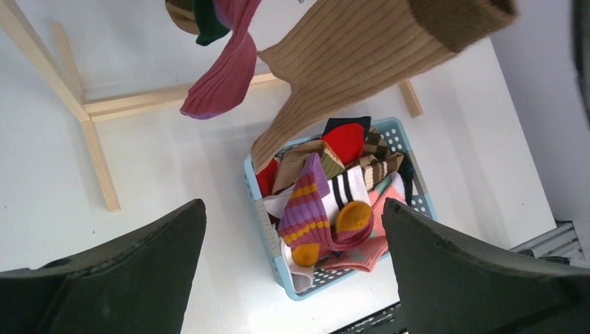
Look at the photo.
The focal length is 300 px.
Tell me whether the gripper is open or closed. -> The gripper is open, with a wide gap between its two dark fingers.
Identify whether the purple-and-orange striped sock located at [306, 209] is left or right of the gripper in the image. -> right
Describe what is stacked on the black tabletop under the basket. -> The surface under the basket is white, not black, and nothing is stacked on it there.
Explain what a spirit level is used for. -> A spirit level is used to check whether a surface is perfectly horizontal or vertical.
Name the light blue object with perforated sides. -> A plastic basket
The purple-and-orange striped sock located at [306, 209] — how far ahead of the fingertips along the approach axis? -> about 121 mm
